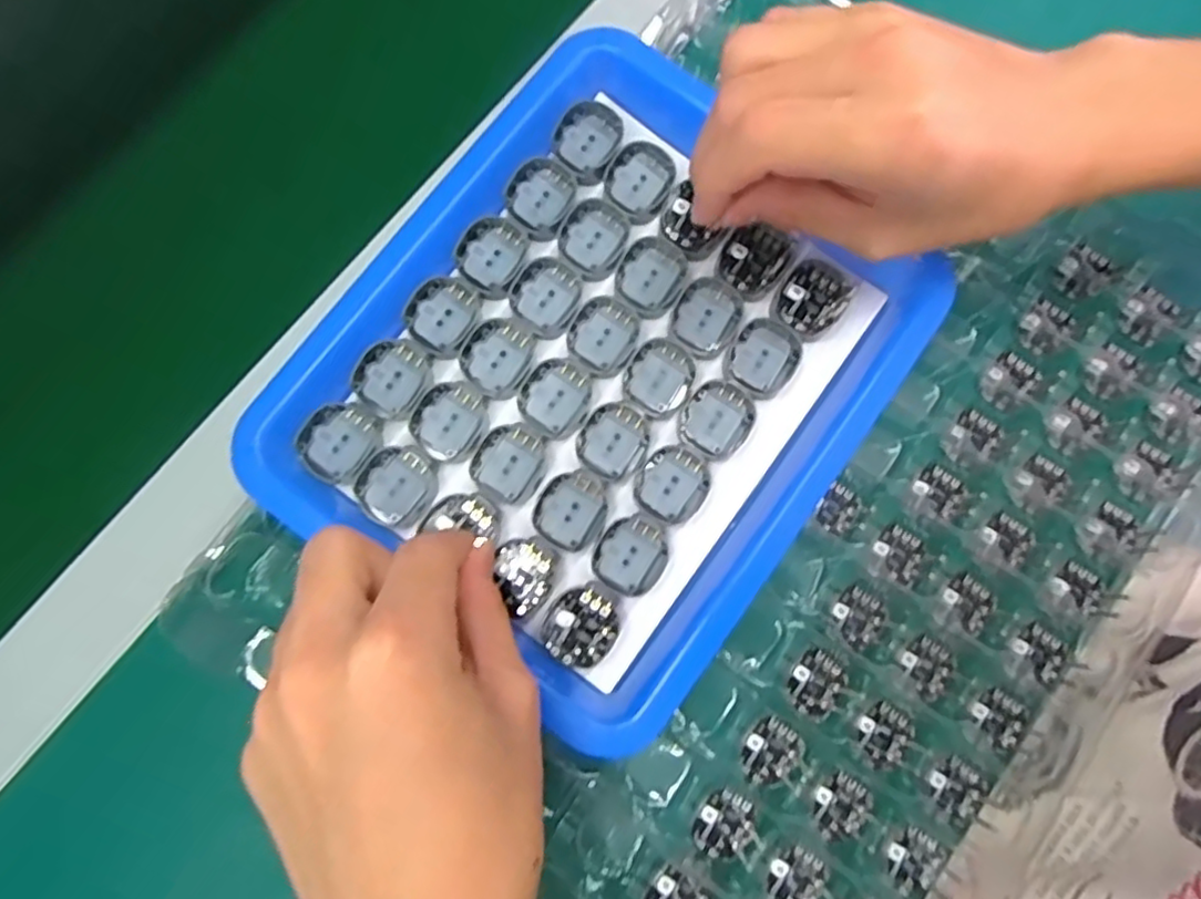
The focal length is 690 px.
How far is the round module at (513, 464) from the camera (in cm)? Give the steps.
Opposite edges: (529, 431), (490, 497)
True size ≈ 2.8 cm
Size in pixels = sqrt((529 - 490)^2 + (497 - 431)^2) = 77 px
Depth = focal length * true size / size in pixels = 690 * 2.8 / 77 = 25.1 cm
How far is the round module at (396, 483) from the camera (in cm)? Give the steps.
Opposite edges: (423, 455), (373, 519)
True size ≈ 2.9 cm
Size in pixels = sqrt((423 - 373)^2 + (519 - 455)^2) = 81 px
Depth = focal length * true size / size in pixels = 690 * 2.9 / 81 = 24.7 cm
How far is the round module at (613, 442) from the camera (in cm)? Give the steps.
Opposite edges: (631, 408), (593, 471)
True size ≈ 2.7 cm
Size in pixels = sqrt((631 - 593)^2 + (471 - 408)^2) = 74 px
Depth = focal length * true size / size in pixels = 690 * 2.7 / 74 = 25.2 cm
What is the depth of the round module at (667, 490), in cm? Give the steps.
Opposite edges: (693, 455), (651, 514)
True size ≈ 2.6 cm
Size in pixels = sqrt((693 - 651)^2 + (514 - 455)^2) = 72 px
Depth = focal length * true size / size in pixels = 690 * 2.6 / 72 = 24.9 cm
